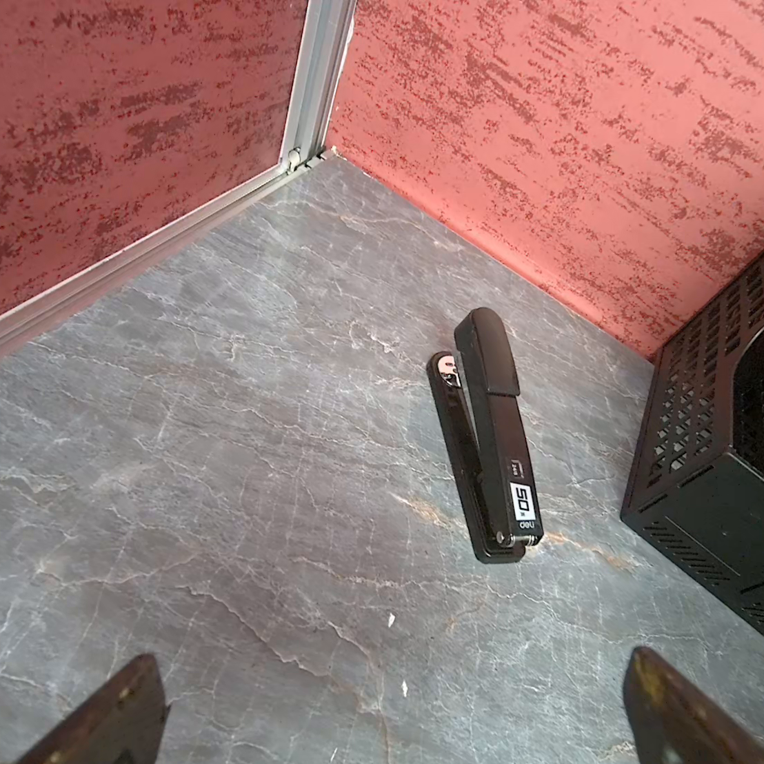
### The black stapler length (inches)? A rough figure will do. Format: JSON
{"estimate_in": 6}

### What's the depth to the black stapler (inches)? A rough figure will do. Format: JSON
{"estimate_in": 12}

